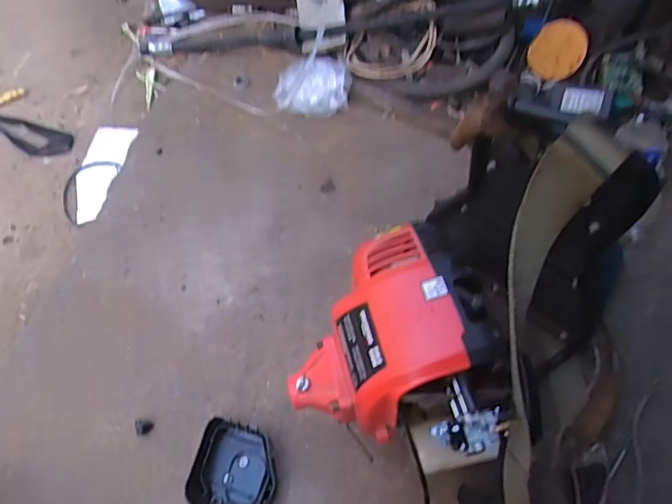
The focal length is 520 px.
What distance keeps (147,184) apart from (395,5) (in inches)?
23.64

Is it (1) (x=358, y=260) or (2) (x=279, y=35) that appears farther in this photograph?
(2) (x=279, y=35)

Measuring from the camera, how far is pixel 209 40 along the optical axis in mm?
1071

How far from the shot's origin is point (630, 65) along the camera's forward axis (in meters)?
0.937

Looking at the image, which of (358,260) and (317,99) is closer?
(358,260)

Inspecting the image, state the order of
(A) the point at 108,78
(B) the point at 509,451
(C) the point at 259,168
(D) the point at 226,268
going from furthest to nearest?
1. (A) the point at 108,78
2. (C) the point at 259,168
3. (D) the point at 226,268
4. (B) the point at 509,451

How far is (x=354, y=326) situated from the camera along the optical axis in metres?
0.516

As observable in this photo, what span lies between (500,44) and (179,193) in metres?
0.670

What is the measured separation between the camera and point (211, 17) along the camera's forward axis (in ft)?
3.793

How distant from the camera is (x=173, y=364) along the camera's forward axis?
0.784m

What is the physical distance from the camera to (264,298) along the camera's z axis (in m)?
0.835

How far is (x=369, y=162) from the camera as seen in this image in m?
0.943

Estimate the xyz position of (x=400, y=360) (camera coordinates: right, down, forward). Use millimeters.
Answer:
(60, 100, 484)

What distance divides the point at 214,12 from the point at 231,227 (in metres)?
0.564

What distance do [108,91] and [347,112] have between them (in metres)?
0.638

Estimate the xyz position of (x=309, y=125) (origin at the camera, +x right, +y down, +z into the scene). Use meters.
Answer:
(-0.052, -0.243, 0.984)

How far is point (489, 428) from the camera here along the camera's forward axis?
0.476 meters

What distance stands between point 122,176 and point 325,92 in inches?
16.31

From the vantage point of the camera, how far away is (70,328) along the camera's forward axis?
2.707ft

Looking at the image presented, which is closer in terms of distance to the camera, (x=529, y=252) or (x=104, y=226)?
(x=529, y=252)

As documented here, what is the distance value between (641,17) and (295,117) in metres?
0.675

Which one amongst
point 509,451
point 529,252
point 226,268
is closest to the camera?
point 529,252

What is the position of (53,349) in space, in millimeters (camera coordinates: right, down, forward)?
(-447, 154, 812)
